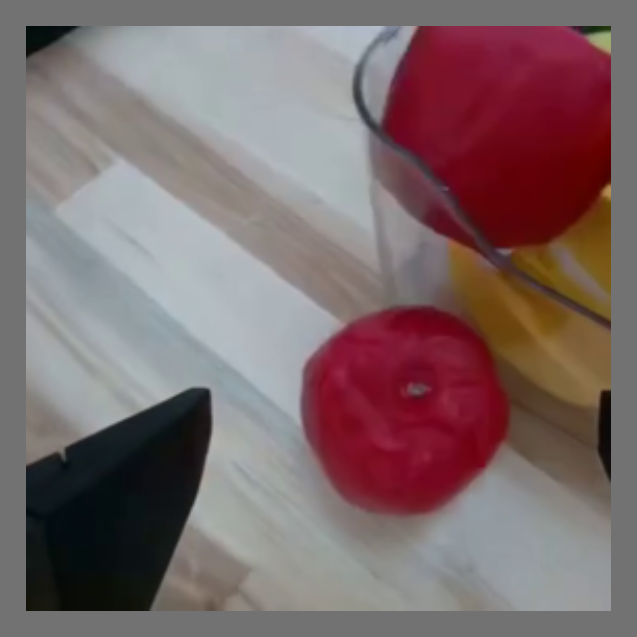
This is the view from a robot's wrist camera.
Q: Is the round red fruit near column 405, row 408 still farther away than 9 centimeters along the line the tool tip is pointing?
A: Nope.
